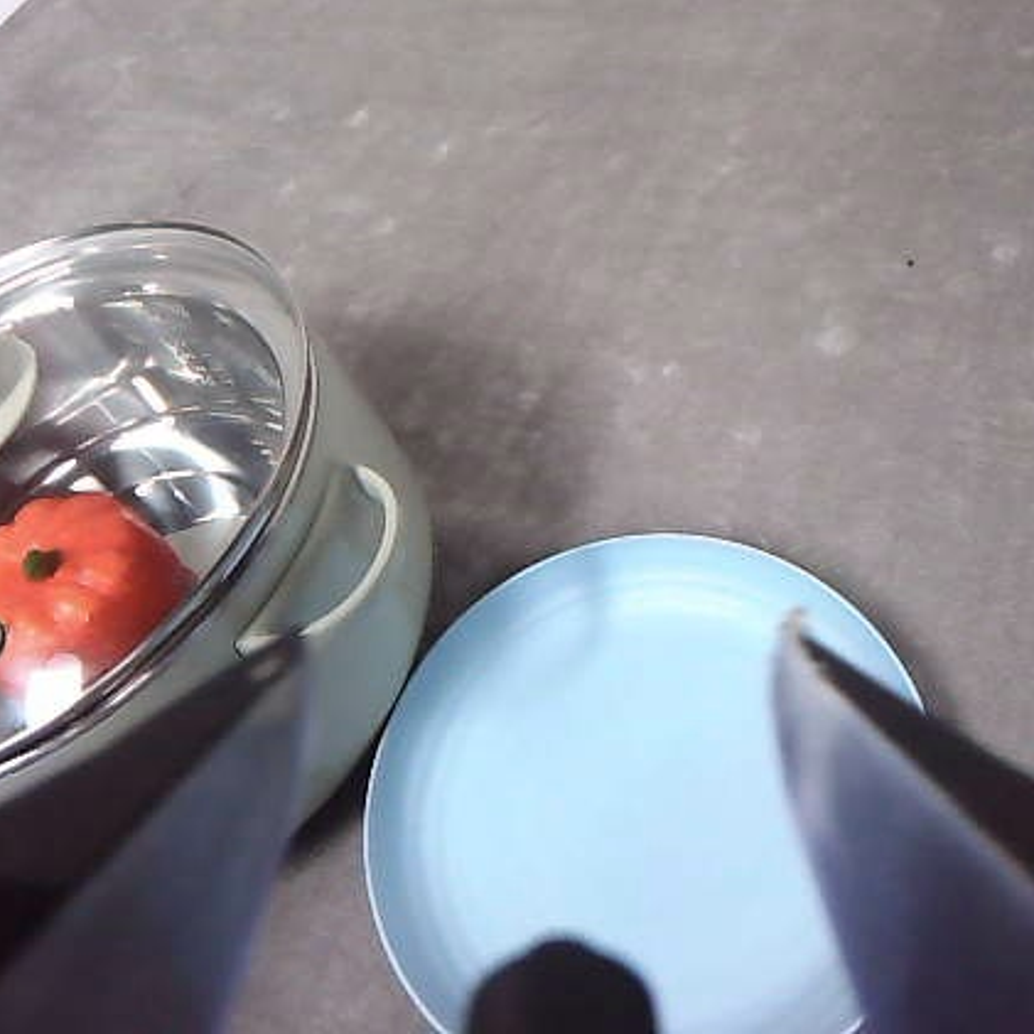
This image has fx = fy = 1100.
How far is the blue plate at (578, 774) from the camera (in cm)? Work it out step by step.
Actual size ≈ 15.5 cm
Edges: (641, 536), (641, 971)
Size in pixels = 971 - 536 = 435 px
Depth = focal length · actual size / size in pixels = 1100 · 15.5 / 435 = 39.2 cm
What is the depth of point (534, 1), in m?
0.746
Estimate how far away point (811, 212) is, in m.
0.553
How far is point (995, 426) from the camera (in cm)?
45.1
